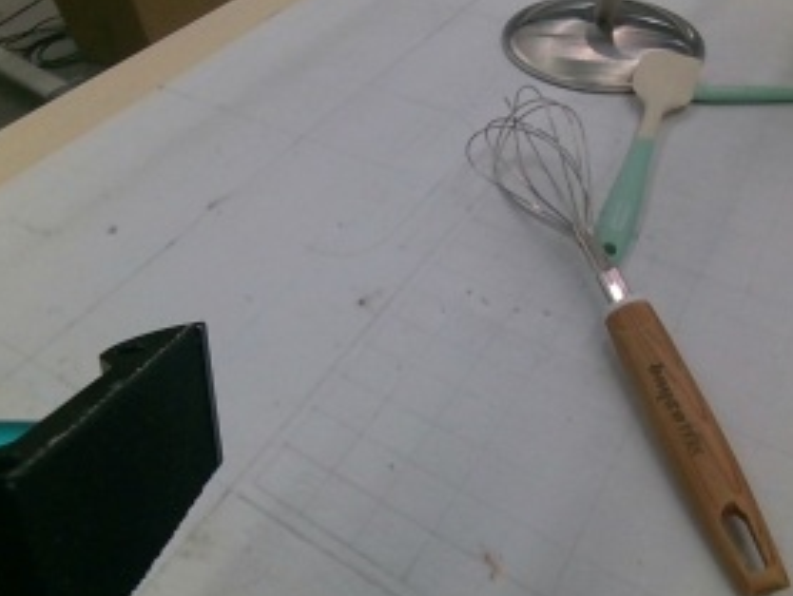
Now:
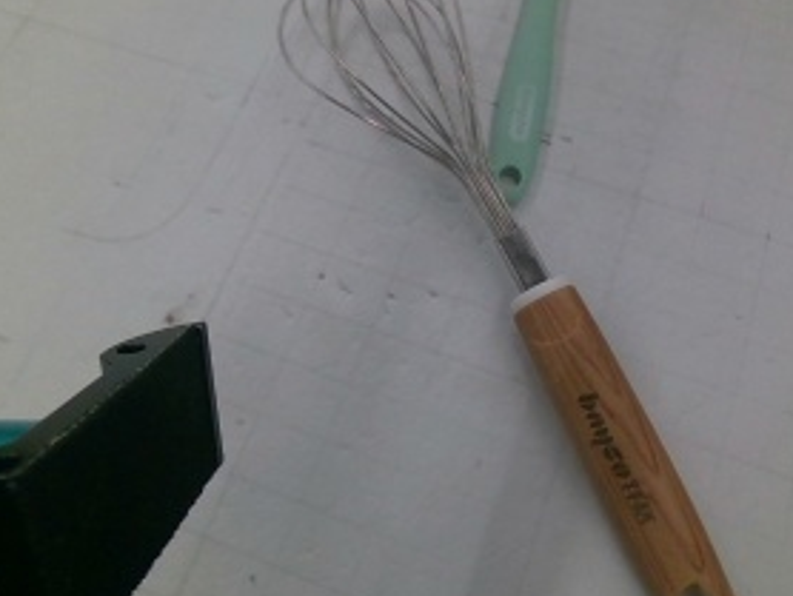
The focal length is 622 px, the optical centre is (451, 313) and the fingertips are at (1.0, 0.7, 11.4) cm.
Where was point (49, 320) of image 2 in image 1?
[280, 293]
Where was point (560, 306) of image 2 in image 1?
[639, 309]
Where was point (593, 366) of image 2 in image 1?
[661, 347]
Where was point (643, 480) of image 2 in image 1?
[694, 424]
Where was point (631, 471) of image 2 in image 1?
[686, 417]
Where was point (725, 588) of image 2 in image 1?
[757, 513]
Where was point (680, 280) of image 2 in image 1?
[730, 328]
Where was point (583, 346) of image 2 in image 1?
[655, 334]
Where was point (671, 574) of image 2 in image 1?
[714, 494]
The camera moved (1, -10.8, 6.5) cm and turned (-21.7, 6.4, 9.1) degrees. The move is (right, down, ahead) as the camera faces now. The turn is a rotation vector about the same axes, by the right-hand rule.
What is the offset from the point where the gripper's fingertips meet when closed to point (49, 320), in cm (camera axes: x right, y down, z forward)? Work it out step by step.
In image 1: (280, 293)
Lens distortion: small
Corrected for the turn = (280, 293) rotated by (21.7, -6.4, -9.1) degrees = (163, 75)
Shift in y = 75 - 320 = -245 px
Pixels from centre = 75 - 313 = -238 px
Depth = (focal length × move down - pixels from centre × move ahead) / shift = (622 × (-10.8) - (-238) × 6.5) / (-245) = (-6717.6 - (-1547)) / (-245) = -5170.6 / (-245) = 21.1 cm
Right of the camera ≈ -13.8 cm
Down from the camera ≈ 0.2 cm
Offset = (right, down, depth) - fingertips = (-13.8, 0.2, 21.1) - (1.0, 0.7, 11.4) = (-14.8, -0.5, 9.7) cm
Between the fingers? no
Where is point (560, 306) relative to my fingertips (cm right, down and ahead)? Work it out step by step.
In image 1: (639, 309)
Lens distortion: small
Corrected for the turn = (639, 309) rotated by (21.7, -6.4, -9.1) degrees = (555, 38)
Shift in y = 38 - 306 = -268 px
Pixels from centre = 38 - 313 = -275 px
Depth = (focal length × move down - pixels from centre × move ahead) / shift = (622 × (-10.8) - (-275) × 6.5) / (-268) = (-6717.6 - (-1787.5)) / (-268) = -4930.1 / (-268) = 18.4 cm
Right of the camera = (x - centre x) × depth / focal length = (560 - 451) × 18.4 / 622 = 3.2 cm
Down from the camera = (y - centre y) × depth / focal length = (306 - 313) × 18.4 / 622 = -0.2 cm
Offset = (right, down, depth) - fingertips = (3.2, -0.2, 18.4) - (1.0, 0.7, 11.4) = (2.2, -0.9, 7.0) cm
Between the fingers? no
